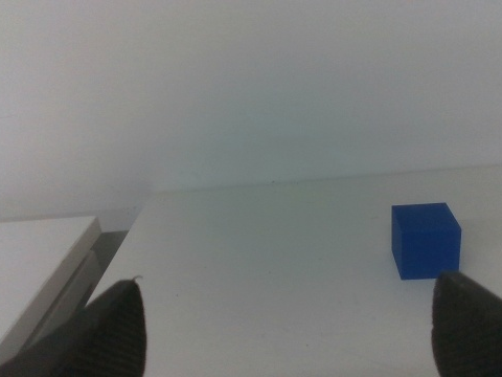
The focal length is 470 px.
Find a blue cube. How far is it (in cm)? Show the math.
Pixel: (427, 240)
Endpoints: (426, 203), (426, 279)
Apparent size = 279 − 203 = 76 px
Real size ≈ 6.8 cm
Depth = focal length × real size / apparent size = 470 × 6.8 / 76 = 42.1 cm
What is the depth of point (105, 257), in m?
0.62
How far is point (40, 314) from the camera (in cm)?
45.9
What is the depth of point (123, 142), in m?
0.63
